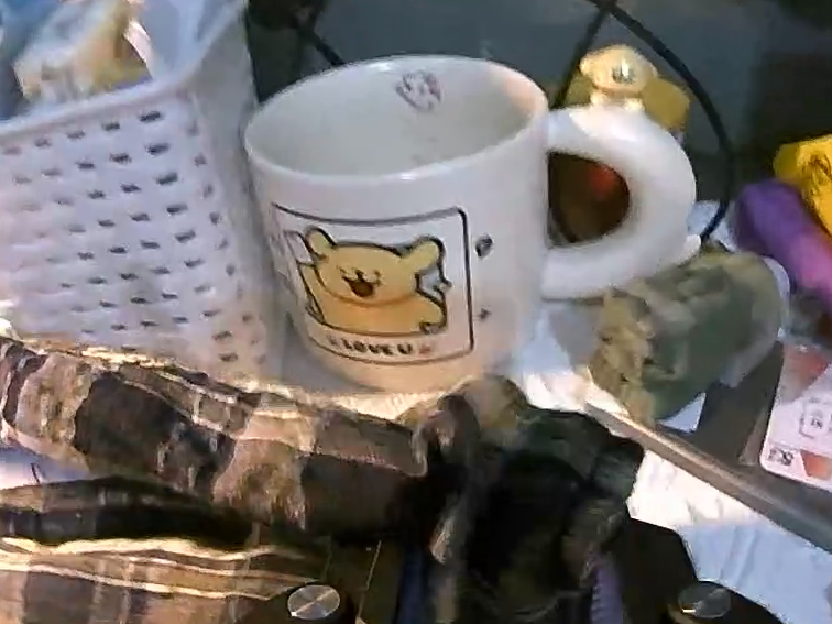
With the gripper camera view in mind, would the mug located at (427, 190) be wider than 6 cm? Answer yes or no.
Yes

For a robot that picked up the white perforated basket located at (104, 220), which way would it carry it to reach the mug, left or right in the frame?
Right

